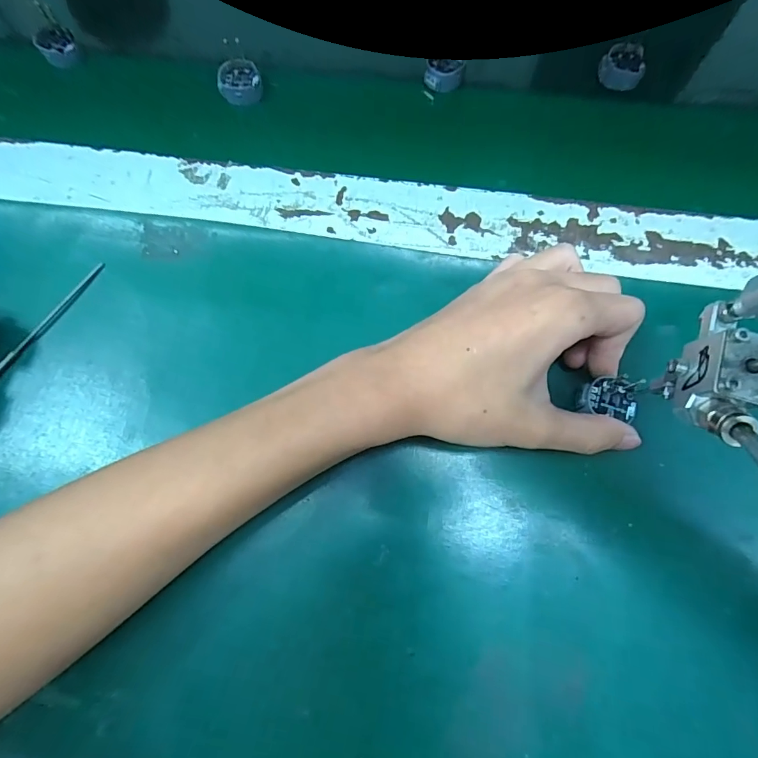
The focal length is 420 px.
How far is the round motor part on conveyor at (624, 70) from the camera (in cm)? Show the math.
Endpoints: (622, 42), (621, 92)
Physical size ≈ 3.4 cm
Size in pixels = √((622 - 621)² + (92 - 42)²) = 50 px
Distance = focal length × physical size / size in pixels = 420 × 3.4 / 50 = 28.6 cm
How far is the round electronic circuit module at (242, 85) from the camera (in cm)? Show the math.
Endpoints: (239, 58), (239, 106)
Physical size ≈ 3.4 cm
Size in pixels = 106 - 58 = 48 px
Distance = focal length × physical size / size in pixels = 420 × 3.4 / 48 = 29.8 cm
